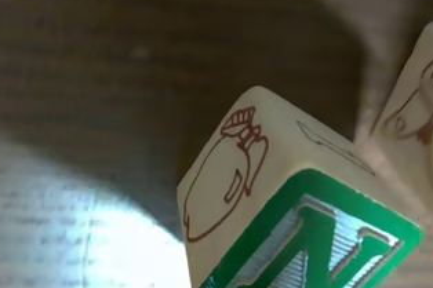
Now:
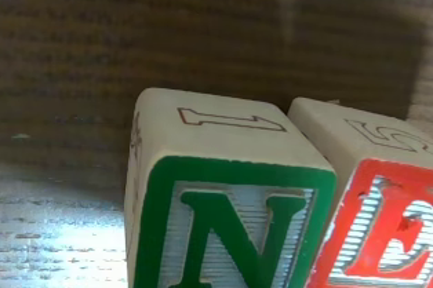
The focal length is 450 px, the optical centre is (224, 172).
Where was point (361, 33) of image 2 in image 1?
out of view
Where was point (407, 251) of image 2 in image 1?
out of view
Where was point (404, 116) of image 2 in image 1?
out of view
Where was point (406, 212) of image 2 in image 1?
out of view
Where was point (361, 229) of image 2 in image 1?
out of view
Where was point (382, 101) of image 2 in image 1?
out of view
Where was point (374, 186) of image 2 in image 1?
out of view
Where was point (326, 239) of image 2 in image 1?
out of view
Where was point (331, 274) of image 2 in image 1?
out of view
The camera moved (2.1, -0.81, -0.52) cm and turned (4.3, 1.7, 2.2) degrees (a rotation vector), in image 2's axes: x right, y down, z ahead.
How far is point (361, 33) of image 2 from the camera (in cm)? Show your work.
Match in image 1: out of view, so can't triangulate
Estimated depth ≈ 9.1 cm
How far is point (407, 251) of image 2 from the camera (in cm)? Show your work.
Match in image 1: out of view, so can't triangulate
Estimated depth ≈ 8.0 cm
